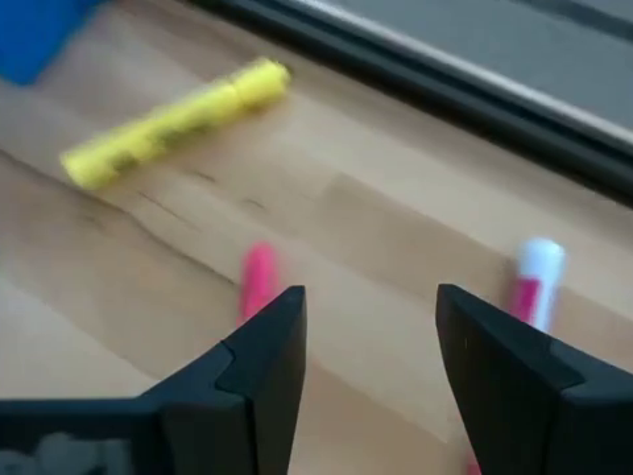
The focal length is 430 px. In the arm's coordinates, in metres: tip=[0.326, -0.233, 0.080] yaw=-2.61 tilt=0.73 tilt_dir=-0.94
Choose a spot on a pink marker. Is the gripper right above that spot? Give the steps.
Pink marker: at (257, 280)
Going straight down, the gripper lands at: (379, 346)
Offset right in the picture ~ -0.055 m
Offset up in the picture ~ 0.029 m
Picture right, in the arm's axes = (cos(yaw), sin(yaw)) = (cos(-2.61), sin(-2.61)) = (-0.862, -0.507)
Picture up, in the arm's axes = (-sin(yaw), cos(yaw)) = (0.507, -0.862)
Move = offset right * picture right + offset up * picture up = -0.055 * (-0.862, -0.507) + 0.029 * (0.507, -0.862) = (0.062, 0.003) m
Target = tip + move = (0.326, -0.233) + (0.062, 0.003) = (0.388, -0.230) m
Length of the move = sqrt(0.062**2 + 0.003**2) = 0.062 m
Lined up (within 0.02 m)? 0.062 >= 0.02, so no
